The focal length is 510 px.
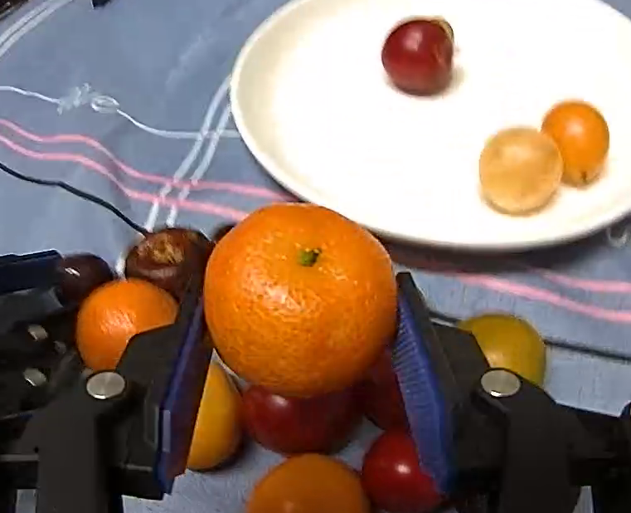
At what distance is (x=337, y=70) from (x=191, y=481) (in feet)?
0.808

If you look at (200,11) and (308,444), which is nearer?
(308,444)

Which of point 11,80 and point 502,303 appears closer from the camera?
point 502,303

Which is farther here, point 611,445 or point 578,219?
point 578,219

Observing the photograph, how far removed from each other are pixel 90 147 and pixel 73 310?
0.118 metres

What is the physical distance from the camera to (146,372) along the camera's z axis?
8.6 centimetres

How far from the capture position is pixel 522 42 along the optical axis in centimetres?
29.4

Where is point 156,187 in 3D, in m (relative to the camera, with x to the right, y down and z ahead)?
(-0.088, -0.037, 0.272)

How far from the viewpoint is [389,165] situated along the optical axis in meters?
0.253

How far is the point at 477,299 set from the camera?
7.90 inches

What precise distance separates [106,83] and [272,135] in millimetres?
176

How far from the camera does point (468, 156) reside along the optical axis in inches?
9.79

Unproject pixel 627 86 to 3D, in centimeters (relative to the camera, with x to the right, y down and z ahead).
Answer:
(18.5, -9.0, 24.7)

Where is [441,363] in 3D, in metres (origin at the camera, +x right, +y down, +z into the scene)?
(0.022, 0.020, 0.089)

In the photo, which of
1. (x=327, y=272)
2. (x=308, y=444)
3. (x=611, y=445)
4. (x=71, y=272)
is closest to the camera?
(x=611, y=445)

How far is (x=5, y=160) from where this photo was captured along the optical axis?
1.004ft

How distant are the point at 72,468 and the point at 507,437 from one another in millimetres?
61

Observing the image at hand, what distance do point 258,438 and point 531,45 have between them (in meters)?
0.282

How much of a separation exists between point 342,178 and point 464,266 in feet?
0.252

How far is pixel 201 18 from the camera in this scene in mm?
377

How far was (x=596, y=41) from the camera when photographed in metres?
0.269

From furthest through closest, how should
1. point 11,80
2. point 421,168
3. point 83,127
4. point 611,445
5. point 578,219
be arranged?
point 11,80, point 83,127, point 421,168, point 578,219, point 611,445

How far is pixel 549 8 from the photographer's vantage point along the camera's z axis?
0.961 ft
